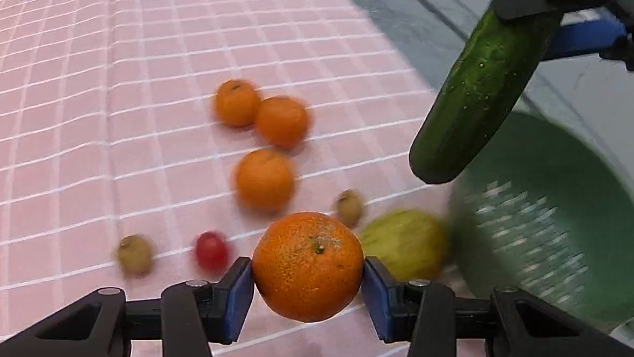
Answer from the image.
The breadth of the red tomato is about 2 cm.
From the viewpoint of this photo, the yellow-green fruit at (409, 240) is 23 cm away.
Of the green colander and the red tomato, the camera is farther from the green colander.
distance from the yellow-green fruit at (409, 240) to the red tomato at (212, 252) is roughly 12 cm
